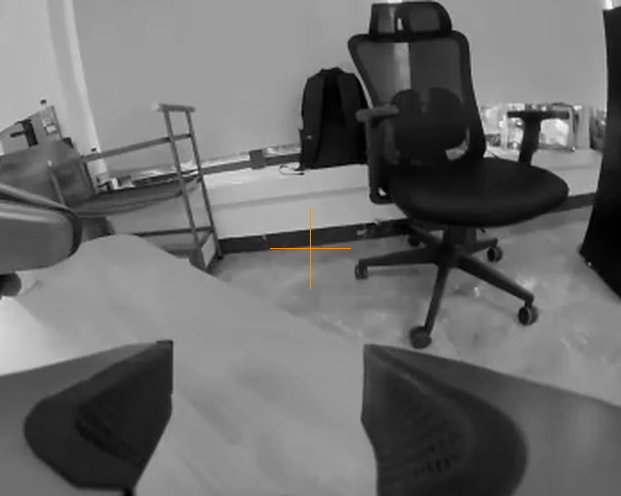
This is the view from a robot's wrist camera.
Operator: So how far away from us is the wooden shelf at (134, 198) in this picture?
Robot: 109.5 centimeters
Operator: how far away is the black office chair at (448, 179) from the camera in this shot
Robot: 82.3 centimeters
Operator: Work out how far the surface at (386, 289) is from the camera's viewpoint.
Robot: 115.7 centimeters
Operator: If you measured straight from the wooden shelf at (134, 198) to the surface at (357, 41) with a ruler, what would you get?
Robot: 125.4 centimeters
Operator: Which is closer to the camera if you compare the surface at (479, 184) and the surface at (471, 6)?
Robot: the surface at (479, 184)
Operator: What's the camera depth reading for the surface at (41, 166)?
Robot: 85.7 centimeters
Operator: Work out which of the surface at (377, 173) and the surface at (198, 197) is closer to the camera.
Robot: the surface at (377, 173)
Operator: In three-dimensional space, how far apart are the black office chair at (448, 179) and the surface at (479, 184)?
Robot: 10.0 centimeters
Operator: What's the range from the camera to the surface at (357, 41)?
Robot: 97.6 centimeters
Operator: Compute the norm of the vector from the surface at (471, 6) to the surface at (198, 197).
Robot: 186.7 centimeters
